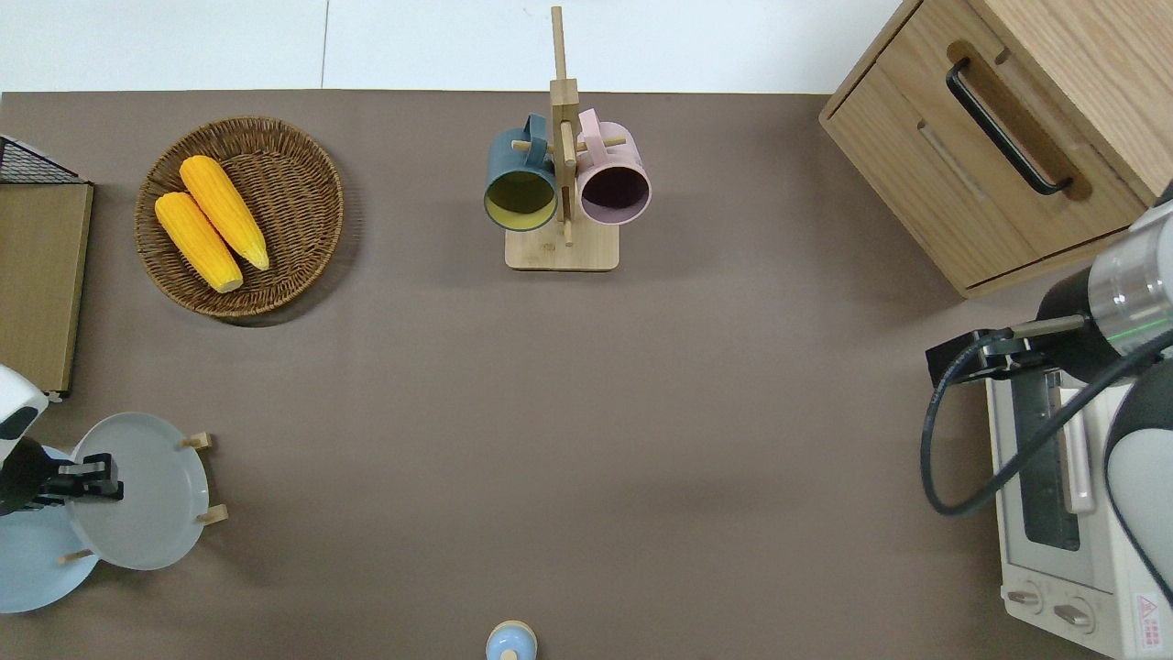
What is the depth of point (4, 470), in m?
0.55
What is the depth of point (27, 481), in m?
0.57
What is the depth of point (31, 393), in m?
0.54
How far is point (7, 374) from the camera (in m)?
0.55
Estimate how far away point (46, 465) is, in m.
0.59
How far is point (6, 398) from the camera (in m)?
0.54
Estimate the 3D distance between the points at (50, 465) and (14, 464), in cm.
3.8
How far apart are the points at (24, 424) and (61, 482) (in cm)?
9.4
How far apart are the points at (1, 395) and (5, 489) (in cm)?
8.7
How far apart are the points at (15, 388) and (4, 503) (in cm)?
10.9
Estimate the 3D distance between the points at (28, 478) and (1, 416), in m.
0.08
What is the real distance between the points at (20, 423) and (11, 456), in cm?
4.3
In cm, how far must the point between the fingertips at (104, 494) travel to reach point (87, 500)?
1.6
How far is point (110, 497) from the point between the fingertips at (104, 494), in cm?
2.9
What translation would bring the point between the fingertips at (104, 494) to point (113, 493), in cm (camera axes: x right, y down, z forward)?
2.3, -0.6, -1.8
